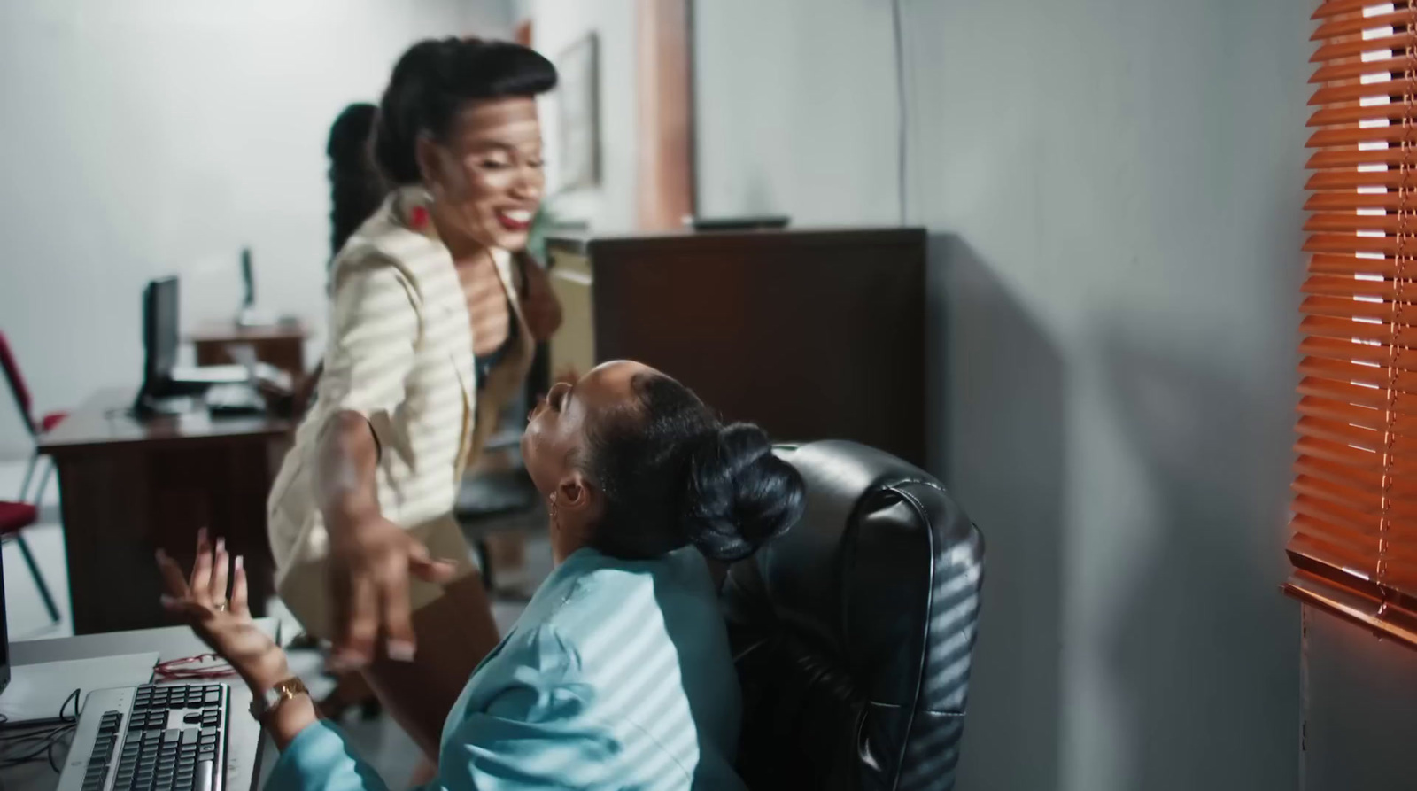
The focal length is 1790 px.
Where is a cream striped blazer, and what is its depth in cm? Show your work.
Location: (398, 397)
Opposite edges: (326, 635), (424, 197)
Apparent size = √((424 − 326)² + (635 − 197)²) = 449 px
True size ≈ 69.1 cm
Distance = focal length × true size / apparent size = 1790 × 69.1 / 449 = 275.5 cm
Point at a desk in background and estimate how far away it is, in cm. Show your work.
Location: (156, 503)
Opposite edges: (68, 557), (283, 422)
Apparent size = √((283 − 68)² + (557 − 422)²) = 254 px
True size ≈ 54.8 cm
Distance = focal length × true size / apparent size = 1790 × 54.8 / 254 = 386.2 cm
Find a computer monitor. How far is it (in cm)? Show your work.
Location: (158, 344)
Opposite edges: (150, 413), (165, 278)
Apparent size = √((165 − 150)² + (413 − 278)²) = 136 px
True size ≈ 31.8 cm
Distance = focal length × true size / apparent size = 1790 × 31.8 / 136 = 418.5 cm
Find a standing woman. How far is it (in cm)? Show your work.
Location: (422, 379)
Opposite edges: (387, 708), (478, 44)
Apparent size = √((478 − 387)² + (708 − 44)²) = 670 px
True size ≈ 104.6 cm
Distance = focal length × true size / apparent size = 1790 × 104.6 / 670 = 279.5 cm
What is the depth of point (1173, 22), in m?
2.426
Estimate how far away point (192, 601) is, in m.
2.053
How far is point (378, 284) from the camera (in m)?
2.680
